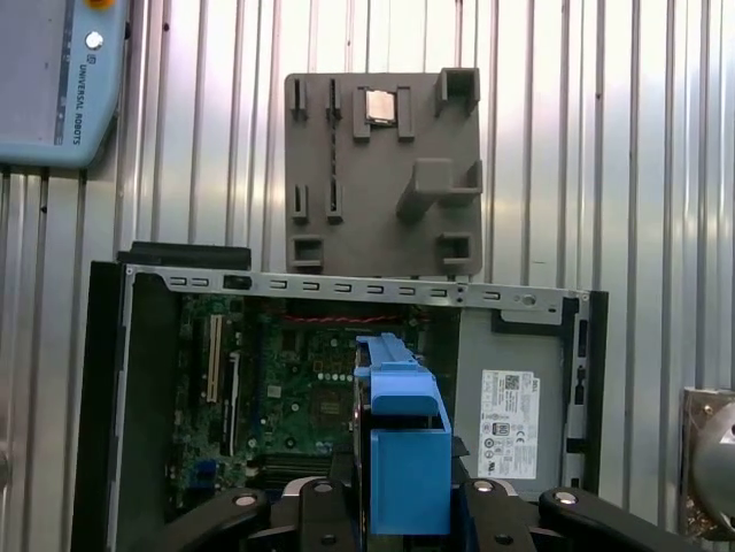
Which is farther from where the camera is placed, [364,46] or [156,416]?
[364,46]

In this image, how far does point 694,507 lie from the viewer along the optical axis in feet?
1.602

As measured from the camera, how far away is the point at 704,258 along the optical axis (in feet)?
1.642

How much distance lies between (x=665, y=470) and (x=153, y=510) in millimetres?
525

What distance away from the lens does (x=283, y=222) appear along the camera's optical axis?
0.489 m

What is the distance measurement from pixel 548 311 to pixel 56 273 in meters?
0.486

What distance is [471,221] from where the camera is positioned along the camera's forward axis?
48.7 centimetres

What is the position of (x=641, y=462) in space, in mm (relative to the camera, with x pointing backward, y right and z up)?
(-491, 301, -198)

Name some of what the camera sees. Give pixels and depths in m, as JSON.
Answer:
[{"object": "motherboard", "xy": [287, 391], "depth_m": 0.465}, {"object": "grey power-supply box", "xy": [511, 420], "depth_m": 0.329}, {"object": "pendant", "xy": [59, 81], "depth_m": 0.453}]

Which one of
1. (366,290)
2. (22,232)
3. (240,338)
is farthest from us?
(22,232)

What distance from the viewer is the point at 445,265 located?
0.484 m

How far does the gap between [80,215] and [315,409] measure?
32.6 centimetres

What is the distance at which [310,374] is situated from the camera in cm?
46.6

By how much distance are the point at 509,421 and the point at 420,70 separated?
375mm

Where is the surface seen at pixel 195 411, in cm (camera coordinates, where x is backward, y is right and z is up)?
(-45.8, -17.1, -13.1)

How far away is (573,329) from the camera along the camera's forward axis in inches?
12.73

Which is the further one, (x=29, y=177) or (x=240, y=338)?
(x=29, y=177)

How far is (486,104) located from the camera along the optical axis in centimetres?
50.0
